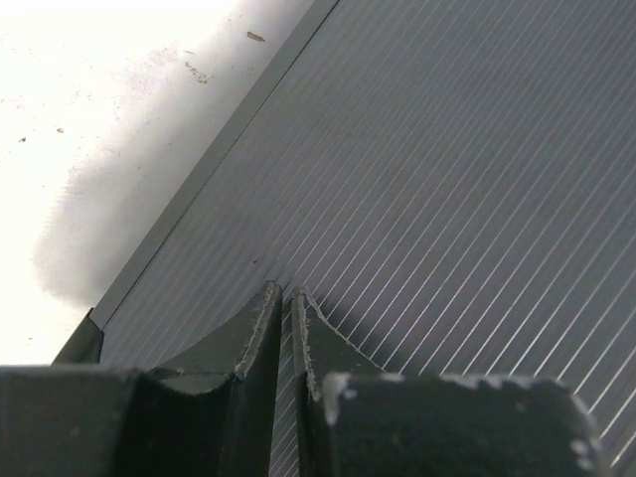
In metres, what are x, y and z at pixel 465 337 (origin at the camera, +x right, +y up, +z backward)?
(0.048, -0.032, -0.141)

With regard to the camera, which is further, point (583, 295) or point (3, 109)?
point (3, 109)

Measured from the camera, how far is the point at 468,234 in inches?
5.96

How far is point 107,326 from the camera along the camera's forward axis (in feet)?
0.64

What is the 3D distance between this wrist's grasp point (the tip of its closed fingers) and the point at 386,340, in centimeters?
3.9

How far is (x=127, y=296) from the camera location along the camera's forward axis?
0.641ft

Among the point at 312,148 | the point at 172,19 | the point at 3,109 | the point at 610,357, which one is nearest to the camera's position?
the point at 610,357

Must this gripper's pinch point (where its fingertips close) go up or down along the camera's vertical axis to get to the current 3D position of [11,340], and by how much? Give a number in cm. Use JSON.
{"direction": "down", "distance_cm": 4.2}

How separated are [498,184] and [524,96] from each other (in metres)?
0.03

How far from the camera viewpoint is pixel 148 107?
0.794ft

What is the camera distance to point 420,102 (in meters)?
0.17

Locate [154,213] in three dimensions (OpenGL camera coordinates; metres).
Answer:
(-0.103, 0.016, -0.268)

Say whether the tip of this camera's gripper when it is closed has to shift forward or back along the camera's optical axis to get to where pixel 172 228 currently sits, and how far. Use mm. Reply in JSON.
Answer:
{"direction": "forward", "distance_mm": 50}

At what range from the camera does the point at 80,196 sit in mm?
239

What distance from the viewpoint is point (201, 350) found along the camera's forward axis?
0.280ft

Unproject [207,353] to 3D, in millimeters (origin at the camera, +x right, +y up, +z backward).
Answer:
(-22, -23, -83)

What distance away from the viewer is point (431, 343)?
0.475 ft

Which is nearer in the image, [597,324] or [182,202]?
[597,324]

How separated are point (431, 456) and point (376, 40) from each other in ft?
0.60

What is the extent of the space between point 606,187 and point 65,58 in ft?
0.80

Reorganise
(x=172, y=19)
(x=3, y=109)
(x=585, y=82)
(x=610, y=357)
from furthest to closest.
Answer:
(x=172, y=19)
(x=3, y=109)
(x=585, y=82)
(x=610, y=357)

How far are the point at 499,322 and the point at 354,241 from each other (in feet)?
0.19

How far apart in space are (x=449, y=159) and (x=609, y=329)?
75 millimetres

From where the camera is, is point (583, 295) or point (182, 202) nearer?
point (583, 295)

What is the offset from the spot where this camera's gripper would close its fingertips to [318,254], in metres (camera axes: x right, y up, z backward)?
(0.011, 0.012, -0.021)

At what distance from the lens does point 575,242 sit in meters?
0.14

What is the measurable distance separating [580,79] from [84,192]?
243mm
